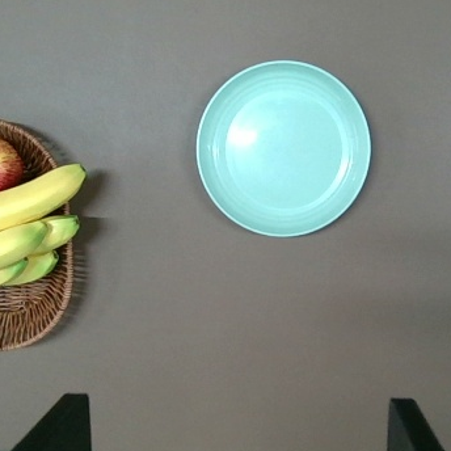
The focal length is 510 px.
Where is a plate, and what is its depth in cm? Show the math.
Location: (283, 131)
Edges: (283, 60), (283, 236)
Apparent span = 236 - 60 = 176 px
Actual span ≈ 19.8 cm
Depth = focal length × actual span / apparent span = 510 × 19.8 / 176 = 57.4 cm
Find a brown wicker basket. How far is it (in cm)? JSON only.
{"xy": [7, 317], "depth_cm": 63.0}
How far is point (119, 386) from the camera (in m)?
0.648
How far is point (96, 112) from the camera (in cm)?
60.1
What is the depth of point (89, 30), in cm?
58.8
